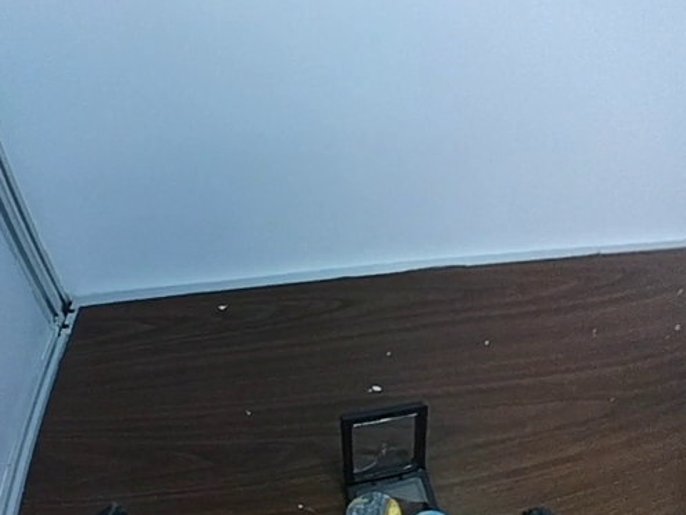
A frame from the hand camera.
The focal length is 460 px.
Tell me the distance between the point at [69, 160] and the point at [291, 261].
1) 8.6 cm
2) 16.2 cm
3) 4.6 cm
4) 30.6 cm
4
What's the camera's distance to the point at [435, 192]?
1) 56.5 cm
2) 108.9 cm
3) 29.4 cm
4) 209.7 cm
1
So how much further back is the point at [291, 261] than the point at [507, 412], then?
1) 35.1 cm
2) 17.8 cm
2
